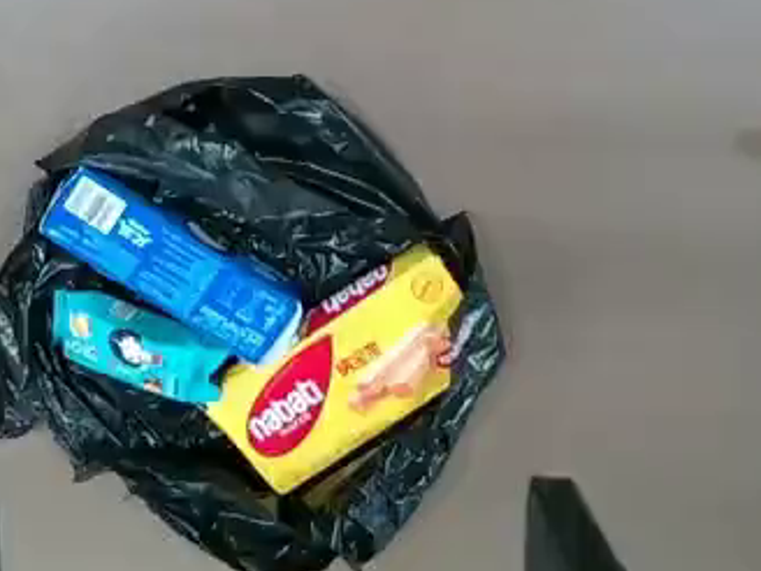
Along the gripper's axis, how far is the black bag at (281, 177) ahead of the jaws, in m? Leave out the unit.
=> 0.427
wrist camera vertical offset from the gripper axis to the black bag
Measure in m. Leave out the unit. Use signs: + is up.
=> 0.012
